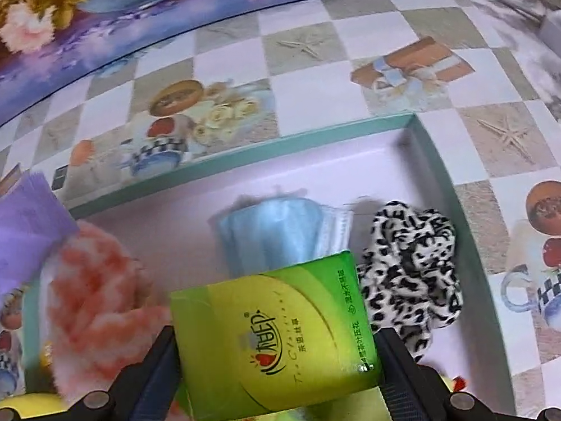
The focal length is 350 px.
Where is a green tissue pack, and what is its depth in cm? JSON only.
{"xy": [275, 336], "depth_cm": 10.4}
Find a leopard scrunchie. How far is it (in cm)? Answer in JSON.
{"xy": [413, 260], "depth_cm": 16.6}
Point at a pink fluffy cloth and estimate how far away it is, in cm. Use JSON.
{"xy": [95, 305], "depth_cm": 15.2}
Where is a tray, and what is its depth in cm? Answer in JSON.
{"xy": [247, 159], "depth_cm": 21.3}
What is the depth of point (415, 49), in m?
0.239
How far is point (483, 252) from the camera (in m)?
0.181
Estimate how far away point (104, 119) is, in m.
0.291
